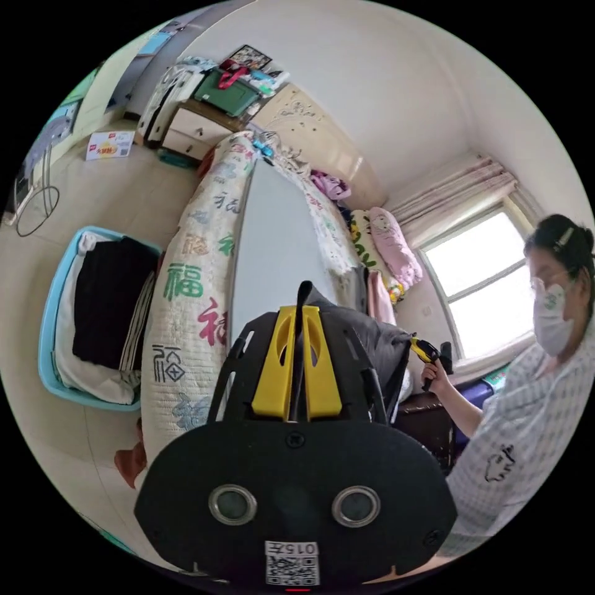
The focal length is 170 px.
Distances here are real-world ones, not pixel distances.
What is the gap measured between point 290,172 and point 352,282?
3.413ft

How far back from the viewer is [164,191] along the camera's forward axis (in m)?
0.78

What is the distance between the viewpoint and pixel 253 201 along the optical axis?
62.5 centimetres

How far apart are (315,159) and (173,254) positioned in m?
1.85

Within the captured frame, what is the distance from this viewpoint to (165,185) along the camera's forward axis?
798mm

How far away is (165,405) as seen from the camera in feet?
0.70

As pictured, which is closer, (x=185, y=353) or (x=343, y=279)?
(x=185, y=353)

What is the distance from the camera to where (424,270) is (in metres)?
1.67

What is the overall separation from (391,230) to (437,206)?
85.5cm

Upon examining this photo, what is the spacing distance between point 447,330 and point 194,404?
6.714ft

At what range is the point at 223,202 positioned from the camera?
20.35 inches

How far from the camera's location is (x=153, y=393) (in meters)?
0.21

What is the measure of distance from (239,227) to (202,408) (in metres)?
0.52

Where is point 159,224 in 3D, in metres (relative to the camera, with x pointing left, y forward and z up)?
(0.772, 0.717, 0.442)

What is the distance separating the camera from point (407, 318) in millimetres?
1717

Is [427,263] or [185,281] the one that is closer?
[185,281]

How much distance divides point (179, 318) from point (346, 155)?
2.19 m

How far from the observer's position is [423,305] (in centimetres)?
162.0

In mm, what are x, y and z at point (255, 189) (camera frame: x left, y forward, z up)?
(194, 673, 517)

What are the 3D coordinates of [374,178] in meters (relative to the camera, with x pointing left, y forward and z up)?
(-0.964, 1.757, 1.595)

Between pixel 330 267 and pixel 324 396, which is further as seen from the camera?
pixel 330 267

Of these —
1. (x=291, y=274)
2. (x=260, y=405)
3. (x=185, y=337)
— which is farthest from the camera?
(x=291, y=274)

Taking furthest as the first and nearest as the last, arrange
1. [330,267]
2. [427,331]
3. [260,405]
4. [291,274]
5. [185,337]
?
[427,331]
[330,267]
[291,274]
[185,337]
[260,405]
